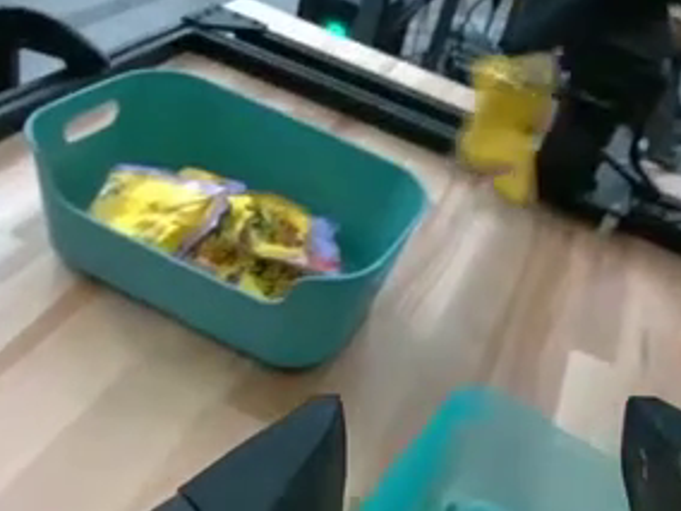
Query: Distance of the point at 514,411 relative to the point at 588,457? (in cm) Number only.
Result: 4.0
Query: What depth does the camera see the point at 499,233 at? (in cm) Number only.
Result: 62.1
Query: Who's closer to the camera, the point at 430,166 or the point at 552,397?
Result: point at 552,397
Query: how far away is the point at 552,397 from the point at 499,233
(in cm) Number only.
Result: 18.6
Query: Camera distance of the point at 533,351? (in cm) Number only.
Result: 50.3
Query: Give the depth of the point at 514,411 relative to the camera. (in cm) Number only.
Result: 35.4
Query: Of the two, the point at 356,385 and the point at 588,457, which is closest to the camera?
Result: point at 588,457
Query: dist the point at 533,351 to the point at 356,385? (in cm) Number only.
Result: 13.5
